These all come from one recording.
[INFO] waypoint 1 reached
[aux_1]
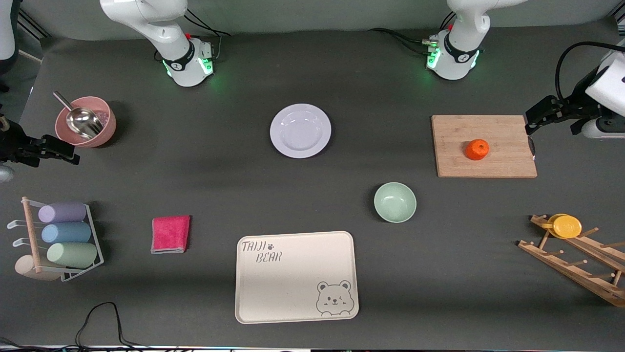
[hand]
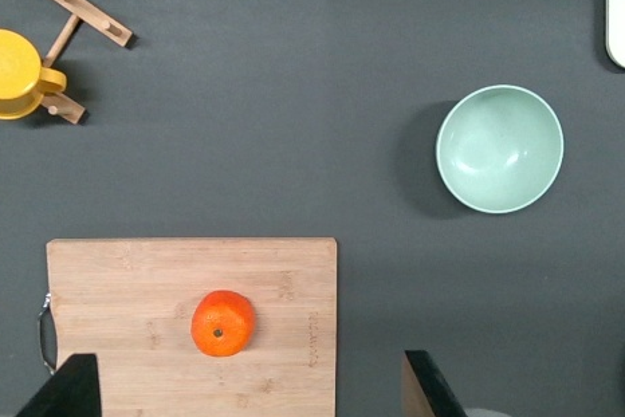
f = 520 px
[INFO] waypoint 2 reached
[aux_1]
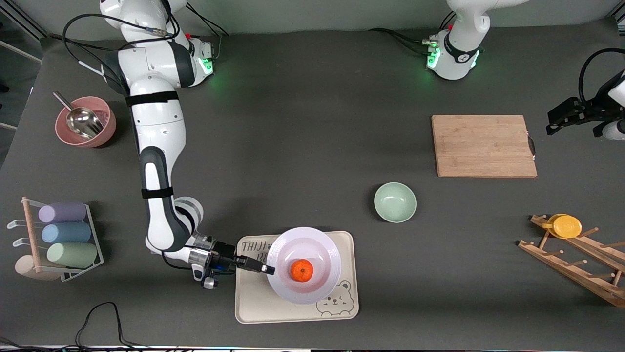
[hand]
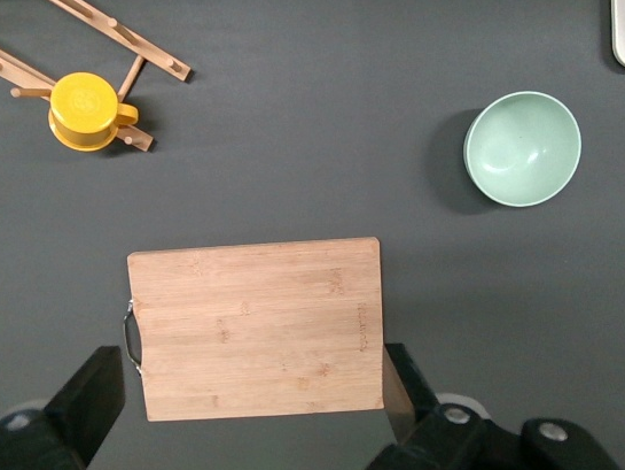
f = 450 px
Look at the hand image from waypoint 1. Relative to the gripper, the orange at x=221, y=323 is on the left.
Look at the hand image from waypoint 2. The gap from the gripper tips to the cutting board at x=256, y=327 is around 44.3 centimetres.
